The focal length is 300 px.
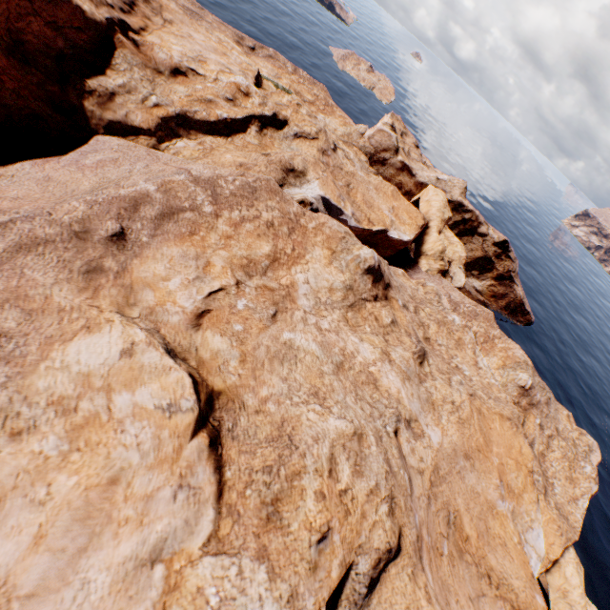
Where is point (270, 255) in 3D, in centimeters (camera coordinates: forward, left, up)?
(2297, 262, 370)

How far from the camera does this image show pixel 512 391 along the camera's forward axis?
37.1 metres

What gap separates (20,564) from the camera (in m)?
9.17

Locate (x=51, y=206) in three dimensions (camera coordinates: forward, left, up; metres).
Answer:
(16.08, 13.34, 5.20)

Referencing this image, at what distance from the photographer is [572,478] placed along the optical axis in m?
34.5

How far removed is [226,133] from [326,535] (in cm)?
3440

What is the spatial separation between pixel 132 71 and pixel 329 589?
129ft

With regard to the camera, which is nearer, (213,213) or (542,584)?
(213,213)

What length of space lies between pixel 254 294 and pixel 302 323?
3.93m

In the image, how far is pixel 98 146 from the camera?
22703 mm

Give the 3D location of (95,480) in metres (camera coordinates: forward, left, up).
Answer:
(10.90, 7.48, -6.28)

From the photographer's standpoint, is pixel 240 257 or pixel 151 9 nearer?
pixel 240 257

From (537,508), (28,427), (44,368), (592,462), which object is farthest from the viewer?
(592,462)

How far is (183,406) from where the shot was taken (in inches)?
531

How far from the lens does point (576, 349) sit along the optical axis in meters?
74.8

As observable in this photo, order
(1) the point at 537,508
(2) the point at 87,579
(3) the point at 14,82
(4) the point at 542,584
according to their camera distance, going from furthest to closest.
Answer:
(4) the point at 542,584
(1) the point at 537,508
(3) the point at 14,82
(2) the point at 87,579

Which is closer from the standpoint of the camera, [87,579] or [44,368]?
[87,579]

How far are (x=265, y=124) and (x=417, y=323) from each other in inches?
1102

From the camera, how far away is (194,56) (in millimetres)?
33938

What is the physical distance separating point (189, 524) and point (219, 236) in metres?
16.0

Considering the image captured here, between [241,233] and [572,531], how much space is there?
42.5 metres

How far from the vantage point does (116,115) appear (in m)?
24.8

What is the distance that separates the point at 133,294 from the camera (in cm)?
1622
